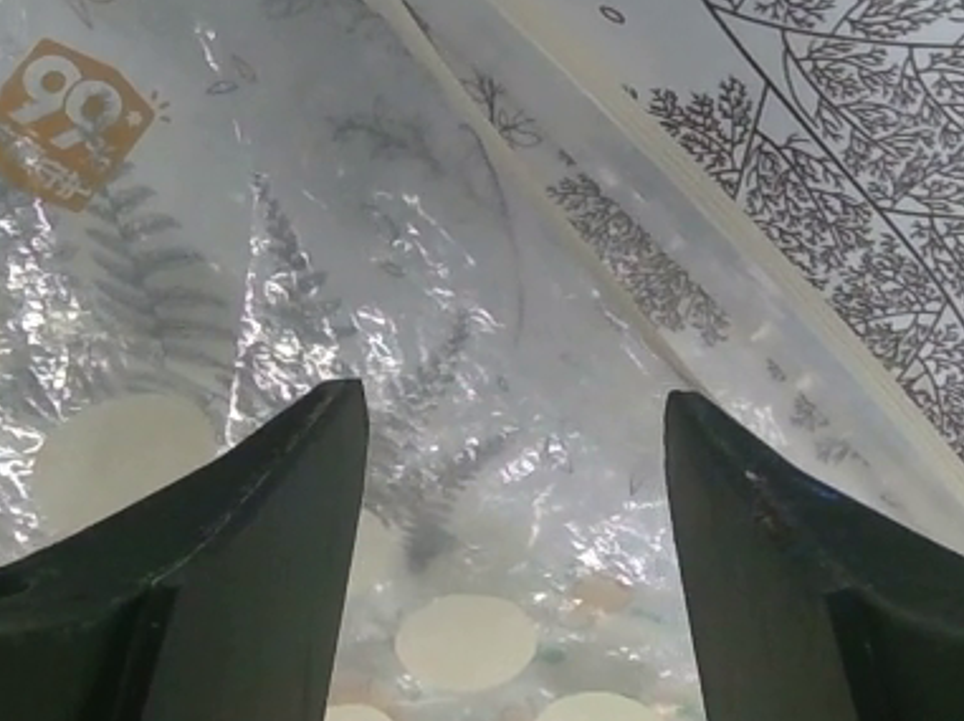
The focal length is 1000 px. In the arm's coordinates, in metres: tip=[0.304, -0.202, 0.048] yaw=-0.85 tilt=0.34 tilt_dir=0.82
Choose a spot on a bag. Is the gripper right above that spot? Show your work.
Bag: at (185, 335)
Spot straight below the gripper: (518, 297)
Error right in the image ≈ -0.064 m
Error up in the image ≈ -0.013 m
Image right, in the arm's axes = (cos(yaw), sin(yaw)) = (cos(-0.85), sin(-0.85)) = (0.660, -0.751)
Image up, in the arm's axes = (-sin(yaw), cos(yaw)) = (0.751, 0.660)
Move = error right · image right + error up · image up = -0.064 · (0.660, -0.751) + (-0.013) · (0.751, 0.660) = (-0.052, 0.039) m
New position = tip + move = (0.304, -0.202) + (-0.052, 0.039) = (0.252, -0.163) m
Distance to move = √((-0.052)² + 0.039²) = 0.065 m
Lined up (within 0.02 m)? 0.065 ≥ 0.02, so no
